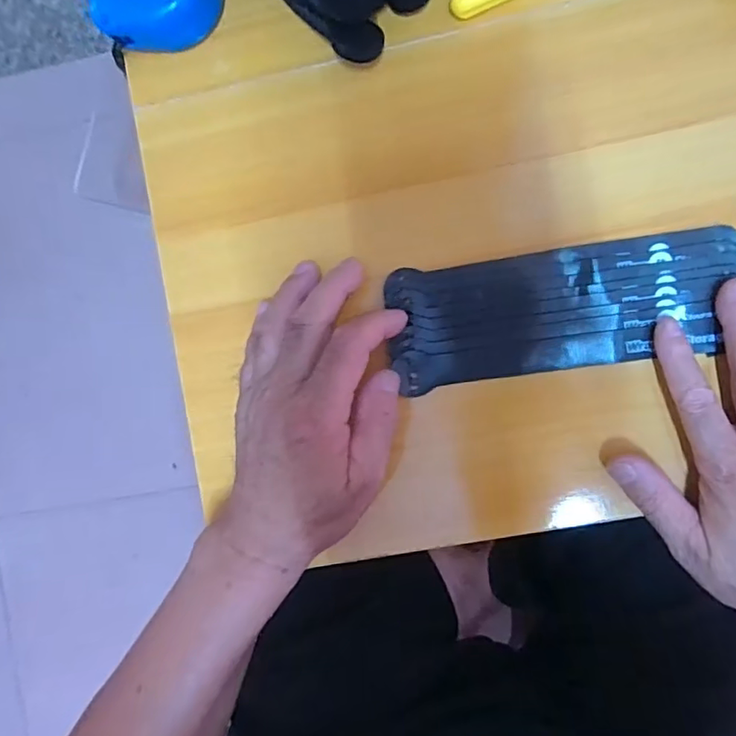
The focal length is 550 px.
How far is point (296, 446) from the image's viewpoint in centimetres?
28.1

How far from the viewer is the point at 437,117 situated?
1.038ft

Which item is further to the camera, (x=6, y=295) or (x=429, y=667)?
(x=6, y=295)

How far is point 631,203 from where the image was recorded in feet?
0.984

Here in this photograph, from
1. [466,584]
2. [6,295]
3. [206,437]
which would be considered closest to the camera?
[206,437]

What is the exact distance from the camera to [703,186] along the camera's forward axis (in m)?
0.294

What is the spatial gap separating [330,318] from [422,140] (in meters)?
0.121

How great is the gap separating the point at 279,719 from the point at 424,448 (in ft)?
0.749

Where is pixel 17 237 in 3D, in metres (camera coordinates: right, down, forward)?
(-0.629, -0.242, 1.083)

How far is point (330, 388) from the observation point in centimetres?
27.9

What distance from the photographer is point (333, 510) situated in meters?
0.287

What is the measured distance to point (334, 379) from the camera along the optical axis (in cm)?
27.9

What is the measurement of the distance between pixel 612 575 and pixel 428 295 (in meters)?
0.297

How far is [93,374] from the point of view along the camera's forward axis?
3.856 ft

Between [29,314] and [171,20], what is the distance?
3.085 feet

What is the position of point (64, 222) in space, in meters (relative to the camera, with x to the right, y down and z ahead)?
(-0.544, -0.268, 1.070)

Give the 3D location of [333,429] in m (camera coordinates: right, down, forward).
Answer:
(-0.016, 0.030, 0.282)

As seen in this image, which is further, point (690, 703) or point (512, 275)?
point (690, 703)

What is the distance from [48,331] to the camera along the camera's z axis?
44.54 inches

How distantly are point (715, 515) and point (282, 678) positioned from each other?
0.337m

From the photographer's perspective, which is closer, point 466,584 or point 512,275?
point 512,275

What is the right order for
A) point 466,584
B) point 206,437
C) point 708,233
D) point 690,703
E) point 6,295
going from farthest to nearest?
point 6,295 > point 466,584 > point 690,703 > point 206,437 > point 708,233

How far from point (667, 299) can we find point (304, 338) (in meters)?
0.202
